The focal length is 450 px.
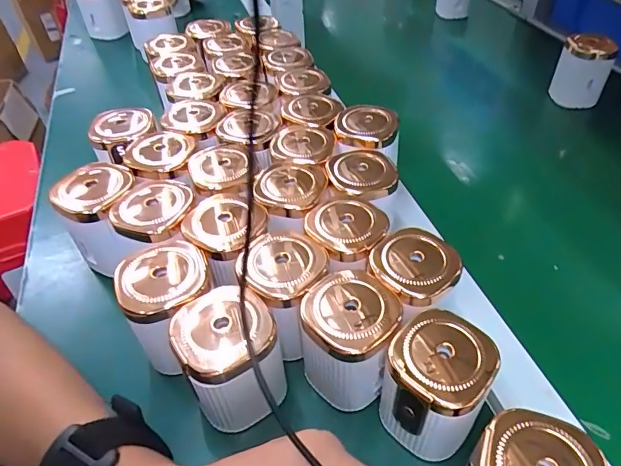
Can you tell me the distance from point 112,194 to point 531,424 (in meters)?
0.314

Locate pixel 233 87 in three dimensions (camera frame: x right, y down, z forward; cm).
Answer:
(-7.6, -14.4, 45.5)

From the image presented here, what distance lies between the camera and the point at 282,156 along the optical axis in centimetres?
38.1

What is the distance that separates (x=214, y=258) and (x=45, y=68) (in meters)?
2.378

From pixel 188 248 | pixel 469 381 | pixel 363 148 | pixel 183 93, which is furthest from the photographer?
pixel 183 93

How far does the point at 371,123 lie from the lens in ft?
1.313

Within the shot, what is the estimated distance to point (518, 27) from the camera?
80.2cm

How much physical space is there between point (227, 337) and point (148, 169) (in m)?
0.182

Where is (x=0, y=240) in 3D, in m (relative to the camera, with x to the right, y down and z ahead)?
(-0.563, 0.013, 0.872)

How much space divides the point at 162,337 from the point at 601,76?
56.8cm

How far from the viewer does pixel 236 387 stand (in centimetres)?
27.7

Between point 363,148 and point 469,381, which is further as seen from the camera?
point 363,148

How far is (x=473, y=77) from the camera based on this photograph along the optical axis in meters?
0.666

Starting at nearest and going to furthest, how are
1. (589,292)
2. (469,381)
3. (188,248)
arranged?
(469,381) → (188,248) → (589,292)

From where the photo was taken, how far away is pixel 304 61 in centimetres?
50.7

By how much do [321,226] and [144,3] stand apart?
51.7 centimetres

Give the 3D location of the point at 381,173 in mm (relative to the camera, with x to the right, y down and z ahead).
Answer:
(56, -47, 353)

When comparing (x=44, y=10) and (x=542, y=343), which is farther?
(x=44, y=10)

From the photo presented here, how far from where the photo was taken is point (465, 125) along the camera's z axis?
0.654m

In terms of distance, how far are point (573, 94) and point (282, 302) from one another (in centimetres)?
49.1

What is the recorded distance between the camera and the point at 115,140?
0.405 metres

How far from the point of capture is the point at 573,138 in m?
0.579

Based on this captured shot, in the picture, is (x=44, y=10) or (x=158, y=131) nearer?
(x=158, y=131)
